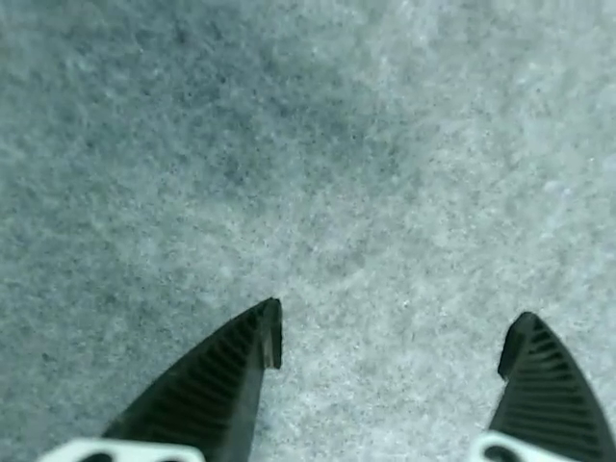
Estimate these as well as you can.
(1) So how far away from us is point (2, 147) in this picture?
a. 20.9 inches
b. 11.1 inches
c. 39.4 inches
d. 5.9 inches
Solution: d
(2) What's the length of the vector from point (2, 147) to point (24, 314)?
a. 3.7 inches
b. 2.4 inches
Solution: b
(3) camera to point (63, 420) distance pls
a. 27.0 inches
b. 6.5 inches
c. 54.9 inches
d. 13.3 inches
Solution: b
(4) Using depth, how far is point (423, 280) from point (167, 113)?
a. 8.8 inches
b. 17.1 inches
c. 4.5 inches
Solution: c
